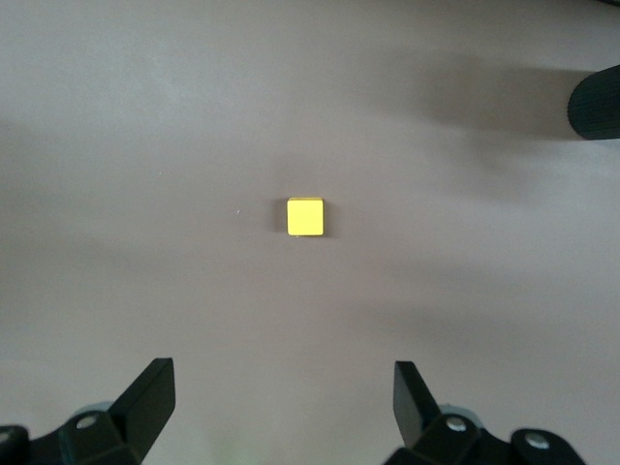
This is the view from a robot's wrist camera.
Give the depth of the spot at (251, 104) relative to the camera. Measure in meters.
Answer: roughly 0.546 m
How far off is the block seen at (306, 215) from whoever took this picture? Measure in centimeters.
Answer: roughly 52.5 cm
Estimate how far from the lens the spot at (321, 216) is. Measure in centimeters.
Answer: roughly 52.5 cm
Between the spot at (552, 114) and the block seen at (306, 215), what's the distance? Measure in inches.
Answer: roughly 15.3 in
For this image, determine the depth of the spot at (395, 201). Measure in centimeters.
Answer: roughly 57.0 cm
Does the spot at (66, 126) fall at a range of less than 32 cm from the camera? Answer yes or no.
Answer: no
